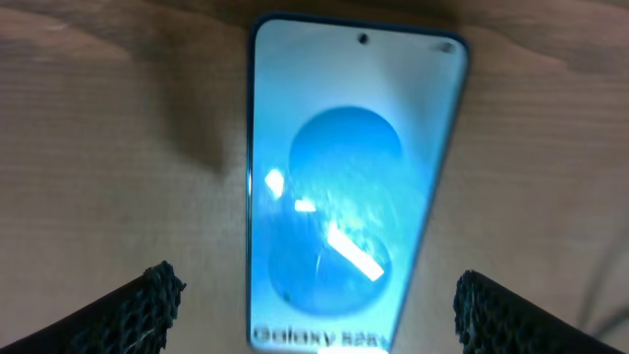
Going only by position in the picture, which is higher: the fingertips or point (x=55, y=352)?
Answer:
the fingertips
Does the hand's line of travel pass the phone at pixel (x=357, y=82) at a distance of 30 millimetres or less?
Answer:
no
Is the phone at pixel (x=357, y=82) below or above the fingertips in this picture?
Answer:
above
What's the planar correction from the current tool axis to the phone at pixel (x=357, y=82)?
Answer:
right by 15 millimetres and up by 53 millimetres
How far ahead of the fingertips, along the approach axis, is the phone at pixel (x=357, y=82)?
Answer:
approx. 45 millimetres
